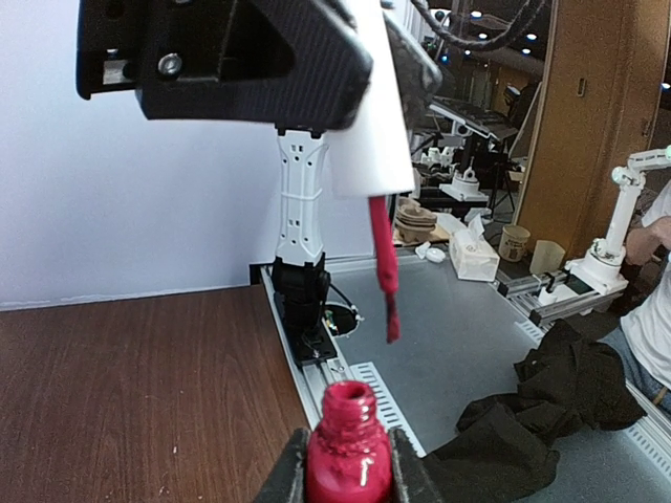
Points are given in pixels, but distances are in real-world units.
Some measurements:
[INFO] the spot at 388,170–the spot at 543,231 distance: 3.08 meters.
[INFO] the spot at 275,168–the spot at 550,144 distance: 2.64 meters.
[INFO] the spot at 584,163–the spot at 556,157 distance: 0.28 meters.
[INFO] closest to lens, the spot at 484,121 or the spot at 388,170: The spot at 388,170.
